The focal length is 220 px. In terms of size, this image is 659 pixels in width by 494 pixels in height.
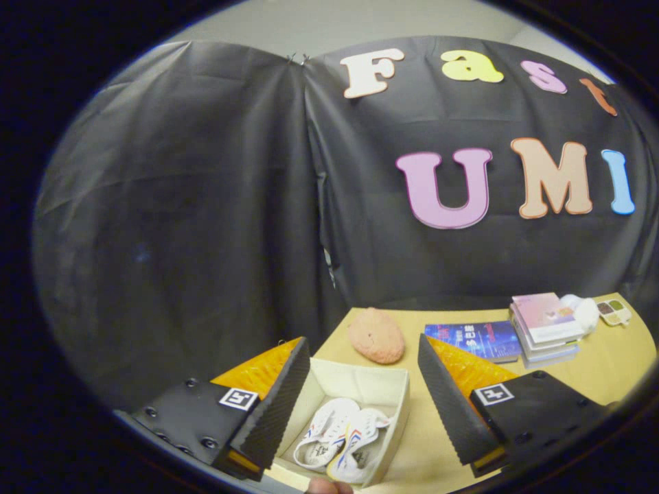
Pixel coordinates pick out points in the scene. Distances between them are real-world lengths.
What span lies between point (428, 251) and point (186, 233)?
81.3 cm

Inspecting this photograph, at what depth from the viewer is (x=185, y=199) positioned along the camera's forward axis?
1.819 ft

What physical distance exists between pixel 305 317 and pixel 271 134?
807mm

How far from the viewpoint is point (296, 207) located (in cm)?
82.7

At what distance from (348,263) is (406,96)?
80.4 centimetres

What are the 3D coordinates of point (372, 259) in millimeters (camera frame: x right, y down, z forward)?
(168, 54, 877)

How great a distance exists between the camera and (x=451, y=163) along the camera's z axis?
2.105 feet

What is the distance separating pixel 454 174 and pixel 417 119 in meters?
0.272

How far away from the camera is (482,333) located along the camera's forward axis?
0.462 metres

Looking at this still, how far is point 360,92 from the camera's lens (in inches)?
27.42

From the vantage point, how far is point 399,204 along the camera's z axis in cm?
77.4

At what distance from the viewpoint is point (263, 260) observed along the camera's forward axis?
743 millimetres

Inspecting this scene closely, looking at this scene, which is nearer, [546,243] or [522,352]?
[522,352]

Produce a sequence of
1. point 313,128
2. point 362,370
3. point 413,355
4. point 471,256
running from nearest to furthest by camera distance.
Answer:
point 362,370, point 413,355, point 471,256, point 313,128

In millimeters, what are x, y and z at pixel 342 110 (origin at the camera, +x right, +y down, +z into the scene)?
(27, -636, 761)

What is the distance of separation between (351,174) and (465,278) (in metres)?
0.632

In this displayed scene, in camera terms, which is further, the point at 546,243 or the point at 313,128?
the point at 313,128

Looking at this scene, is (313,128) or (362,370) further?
(313,128)

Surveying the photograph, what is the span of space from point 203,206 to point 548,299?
107.9 cm

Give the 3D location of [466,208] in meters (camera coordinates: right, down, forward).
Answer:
(0.463, -0.160, 0.661)

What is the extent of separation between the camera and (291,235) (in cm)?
82.4

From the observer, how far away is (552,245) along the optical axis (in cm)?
51.3

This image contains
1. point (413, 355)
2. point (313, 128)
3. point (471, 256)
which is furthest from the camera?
point (313, 128)
